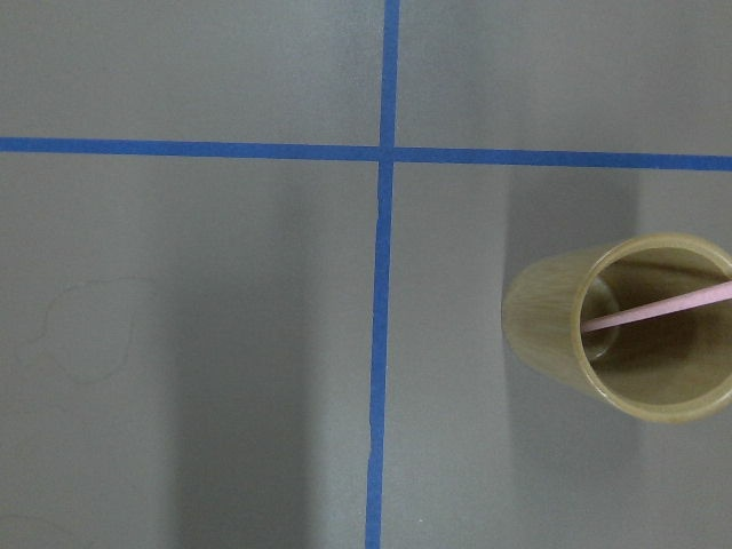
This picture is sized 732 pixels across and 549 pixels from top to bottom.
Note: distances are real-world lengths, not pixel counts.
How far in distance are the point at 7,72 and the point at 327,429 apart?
1.090 ft

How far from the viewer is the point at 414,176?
36.0cm

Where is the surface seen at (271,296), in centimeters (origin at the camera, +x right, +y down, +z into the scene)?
(-6.5, 1.6, 35.9)

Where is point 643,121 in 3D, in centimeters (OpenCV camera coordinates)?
(18.7, -10.2, 35.8)

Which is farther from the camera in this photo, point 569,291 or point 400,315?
point 400,315

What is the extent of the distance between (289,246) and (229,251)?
0.042 metres

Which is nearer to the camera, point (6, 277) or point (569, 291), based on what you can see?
point (569, 291)

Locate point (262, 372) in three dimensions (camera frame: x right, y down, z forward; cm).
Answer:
(-7.1, 6.7, 35.8)

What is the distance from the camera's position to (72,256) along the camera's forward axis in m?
0.362

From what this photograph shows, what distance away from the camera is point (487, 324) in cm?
35.6

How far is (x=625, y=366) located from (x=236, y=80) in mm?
317

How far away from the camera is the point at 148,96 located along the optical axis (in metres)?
0.364

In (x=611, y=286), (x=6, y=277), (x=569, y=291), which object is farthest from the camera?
(x=6, y=277)

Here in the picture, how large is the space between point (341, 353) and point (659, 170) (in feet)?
0.813

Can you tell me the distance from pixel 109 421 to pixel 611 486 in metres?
0.341

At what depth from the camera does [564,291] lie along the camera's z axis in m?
0.250

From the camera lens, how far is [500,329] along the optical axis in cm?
35.7

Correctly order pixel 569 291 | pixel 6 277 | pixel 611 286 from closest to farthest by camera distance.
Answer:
pixel 569 291 → pixel 611 286 → pixel 6 277

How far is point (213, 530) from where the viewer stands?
355 mm

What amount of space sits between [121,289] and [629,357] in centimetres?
33.9

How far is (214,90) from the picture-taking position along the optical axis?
0.364 metres

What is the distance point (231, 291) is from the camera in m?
0.360
